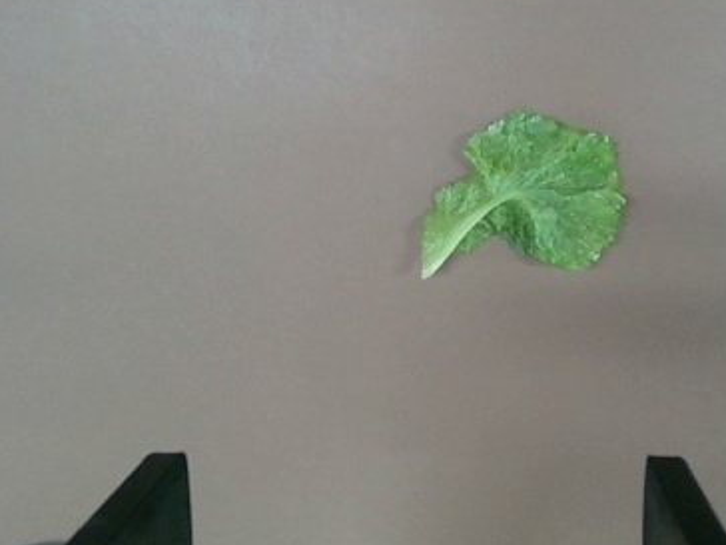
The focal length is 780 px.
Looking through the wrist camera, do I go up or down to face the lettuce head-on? up
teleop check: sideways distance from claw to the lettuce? right: 6.8 centimetres
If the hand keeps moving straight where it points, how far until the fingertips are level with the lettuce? 42.9 centimetres
